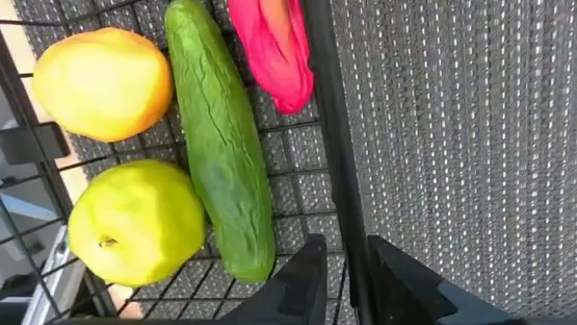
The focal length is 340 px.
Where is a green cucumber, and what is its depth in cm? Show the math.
Location: (227, 161)
Endpoints: (187, 146), (257, 133)
Span in pixels = √((257 − 187)² + (146 − 133)²) = 71 px
Physical span ≈ 3.7 cm
Distance = focal length × physical span ÷ span in pixels = 340 × 3.7 ÷ 71 = 17.7 cm
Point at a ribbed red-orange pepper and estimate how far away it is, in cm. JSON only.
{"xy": [268, 21], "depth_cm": 15.6}
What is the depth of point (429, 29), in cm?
16.6
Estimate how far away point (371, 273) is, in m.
0.097
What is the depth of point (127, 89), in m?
0.167
